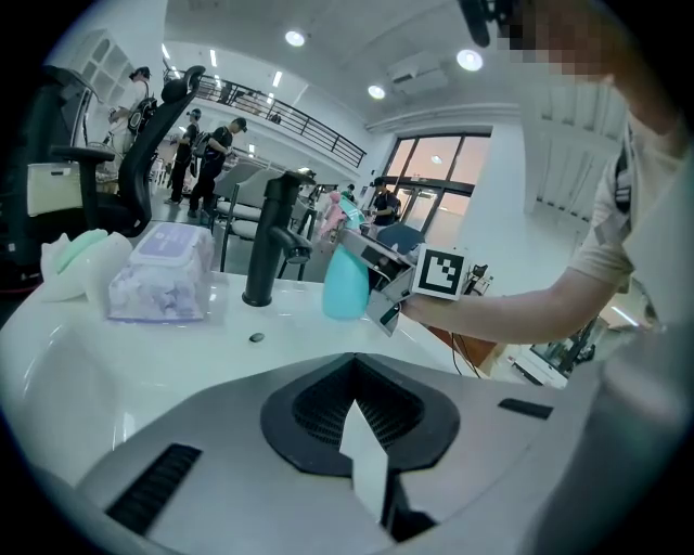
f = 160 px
what is distance of the spray bottle at pixel x=347, y=285 to the camera
Reply in plain English.
From the viewpoint of this photo, the spray bottle at pixel x=347, y=285 is 0.26m away.
What is the distance between the camera and the point at x=474, y=312? Reply in plain English.
The point at x=474, y=312 appears at a camera distance of 0.18m.
Could you check if the point at x=400, y=155 is closer to the camera than 3m? Reply YES or NO.
NO
Find the distance between the point at x=376, y=156 and the camera. Reply in plain English.
The range from the camera to the point at x=376, y=156 is 5.23m.
With the point at x=229, y=188 as zero, what's the depth of the point at x=416, y=130? Reply in plain English.
From the camera, the point at x=416, y=130 is more distant than the point at x=229, y=188 by 3.13m.
Can you tell how far the point at x=303, y=142 is from the camera? Reply in plain English.
The depth of the point at x=303, y=142 is 4.29m.
Guess how far the point at x=411, y=348 is from the lens. Reply in plain English.
Measured from the camera, the point at x=411, y=348 is 0.29m away.
The spray bottle at pixel x=347, y=285 to the point at x=411, y=348, how far? Reply in plain English.
The segment joining the spray bottle at pixel x=347, y=285 and the point at x=411, y=348 has a length of 0.18m.
